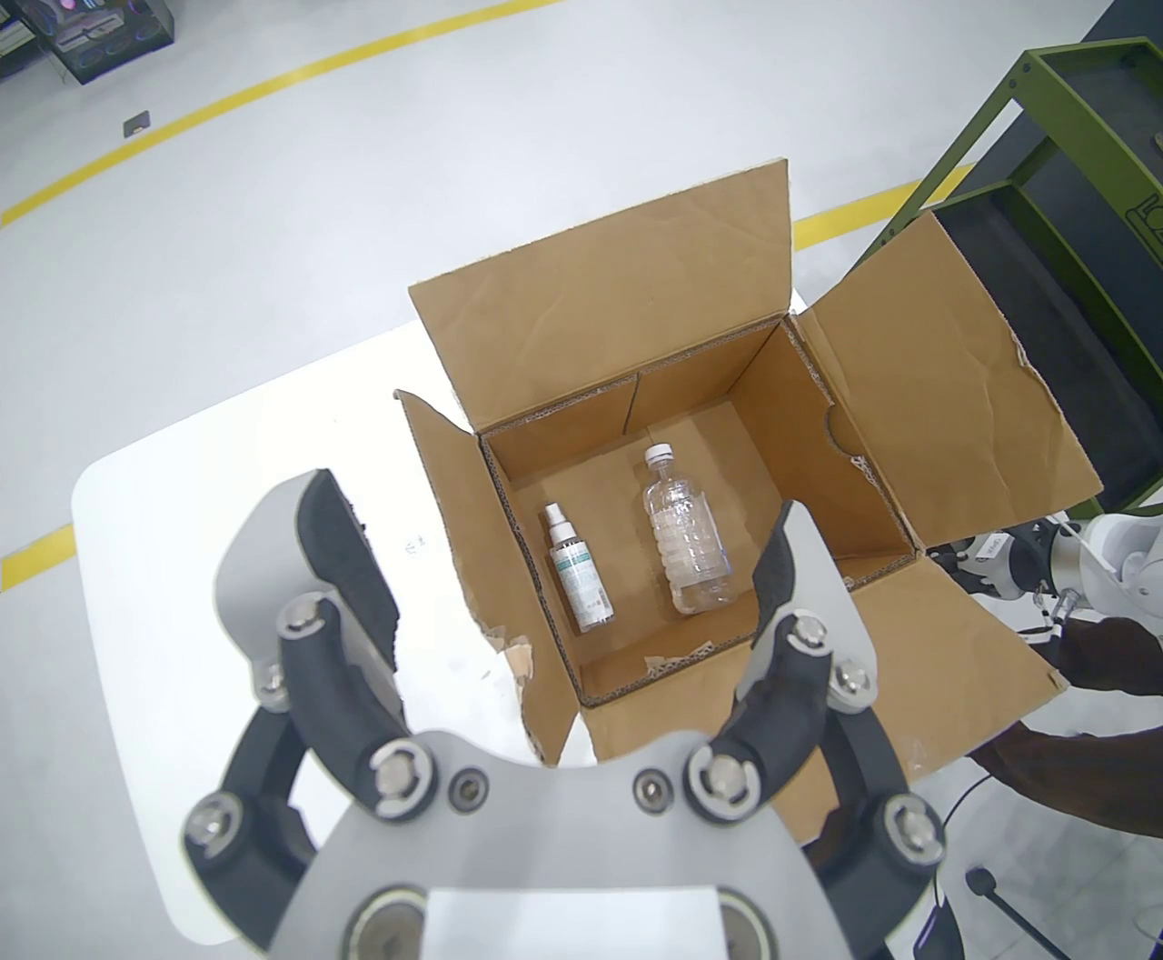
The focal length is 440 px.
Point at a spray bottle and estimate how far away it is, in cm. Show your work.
Position in the image: (575, 570)
Edge pixels: (550, 504), (598, 625)
Apparent size = sqrt((598 - 550)^2 + (625 - 504)^2) = 130 px
Actual size ≈ 13.9 cm
Distance from the camera = focal length * actual size / apparent size = 440 * 13.9 / 130 = 47.0 cm
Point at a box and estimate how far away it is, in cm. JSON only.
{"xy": [635, 301], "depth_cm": 35.0}
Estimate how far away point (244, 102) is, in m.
1.471
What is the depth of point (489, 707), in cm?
46.5
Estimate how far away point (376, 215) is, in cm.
134.2
